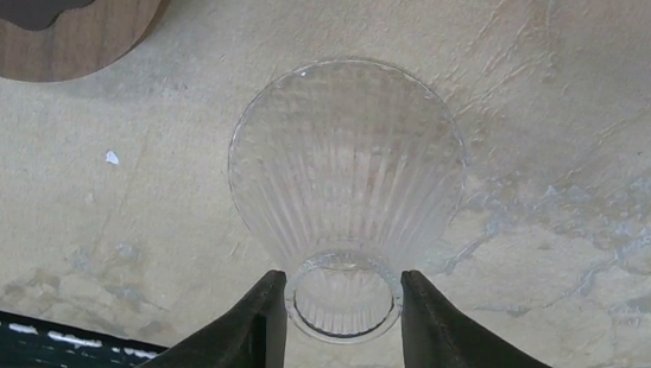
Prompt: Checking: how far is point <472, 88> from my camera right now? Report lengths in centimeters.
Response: 19 cm

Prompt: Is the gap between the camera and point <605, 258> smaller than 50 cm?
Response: yes

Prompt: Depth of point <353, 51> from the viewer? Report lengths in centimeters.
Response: 19 cm

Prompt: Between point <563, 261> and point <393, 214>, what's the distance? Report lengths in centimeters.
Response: 8 cm

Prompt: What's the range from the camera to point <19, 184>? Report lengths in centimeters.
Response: 22 cm

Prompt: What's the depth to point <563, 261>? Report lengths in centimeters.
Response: 22 cm

